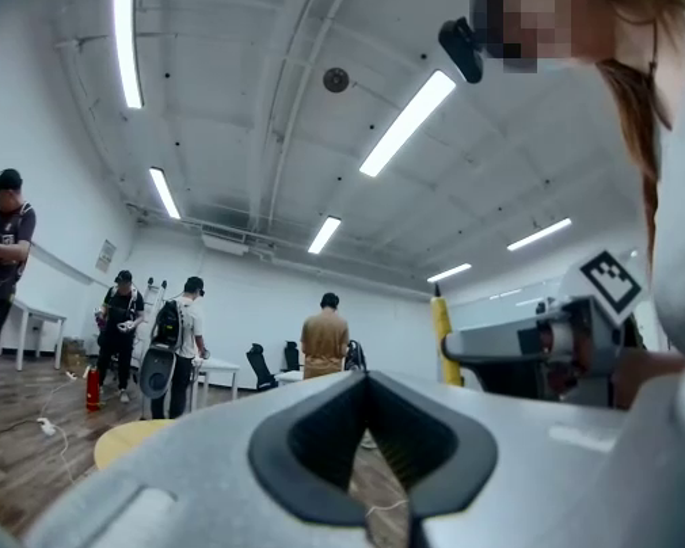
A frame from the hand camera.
Prompt: How far away does the spot at pixel (x=381, y=106) sit from the point where this was shot, in centimetres? Tell me briefly.
Response: I'd estimate 181 cm.

Prompt: How much distance separates the camera from the yellow knife @ (x=440, y=330), in centimetres? Tell me briefly.
Response: It's about 17 cm away.

Prompt: What's the camera's distance to the spot at pixel (x=303, y=288), in centimetres? Tell me briefly.
Response: Roughly 431 cm.

